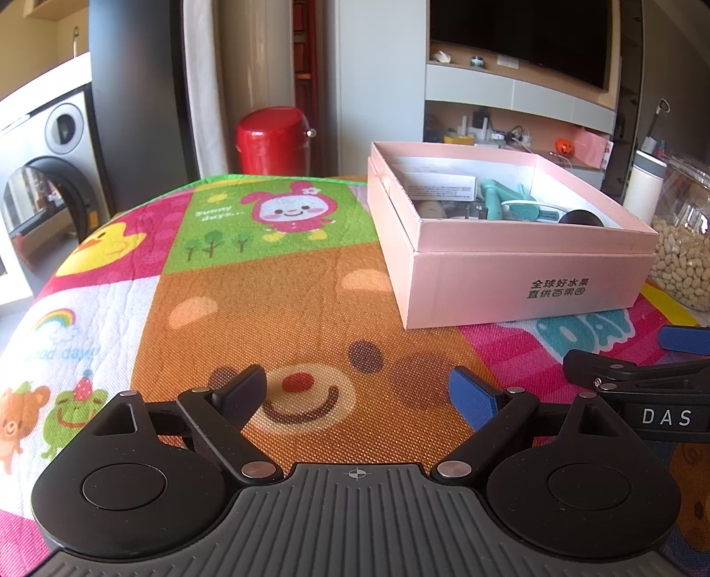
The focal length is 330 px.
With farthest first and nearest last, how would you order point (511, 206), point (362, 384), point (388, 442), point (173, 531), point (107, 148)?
point (107, 148) > point (511, 206) > point (362, 384) > point (388, 442) > point (173, 531)

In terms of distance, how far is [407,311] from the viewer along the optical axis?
0.591ft

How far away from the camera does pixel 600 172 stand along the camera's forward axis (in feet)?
6.392

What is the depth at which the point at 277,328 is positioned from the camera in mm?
191

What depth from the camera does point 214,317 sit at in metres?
0.199

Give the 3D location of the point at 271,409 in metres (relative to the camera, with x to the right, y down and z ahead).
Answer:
(-0.040, 0.055, 0.147)

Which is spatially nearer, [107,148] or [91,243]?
[91,243]

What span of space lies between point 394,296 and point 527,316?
8.8 cm

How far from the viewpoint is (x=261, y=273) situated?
238mm

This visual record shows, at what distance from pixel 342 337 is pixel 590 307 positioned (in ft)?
0.571

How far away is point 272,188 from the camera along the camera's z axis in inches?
15.01

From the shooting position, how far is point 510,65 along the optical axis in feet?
5.064

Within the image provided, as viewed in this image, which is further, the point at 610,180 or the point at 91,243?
the point at 610,180

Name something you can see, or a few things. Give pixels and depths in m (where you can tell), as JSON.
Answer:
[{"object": "table", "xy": [275, 310], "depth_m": 0.204}, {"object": "washing machine", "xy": [42, 177]}]

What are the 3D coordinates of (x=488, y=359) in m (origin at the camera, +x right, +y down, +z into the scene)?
(0.073, 0.037, 0.171)

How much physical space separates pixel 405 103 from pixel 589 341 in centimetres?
159.3

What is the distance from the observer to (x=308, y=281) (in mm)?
230

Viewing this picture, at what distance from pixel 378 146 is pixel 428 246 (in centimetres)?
18.9
